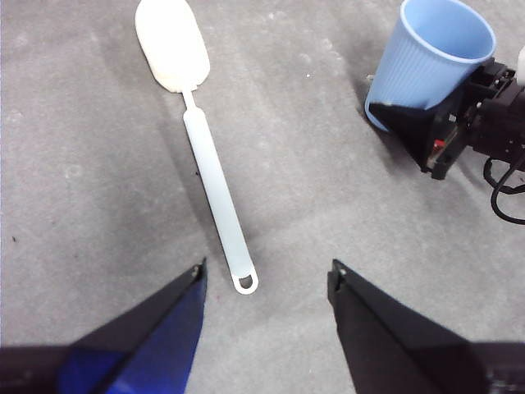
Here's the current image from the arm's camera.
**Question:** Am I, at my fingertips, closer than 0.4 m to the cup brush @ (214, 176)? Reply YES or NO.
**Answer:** YES.

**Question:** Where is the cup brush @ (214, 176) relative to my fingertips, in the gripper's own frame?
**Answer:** 0.045 m to the left, then 0.020 m down, then 0.183 m forward.

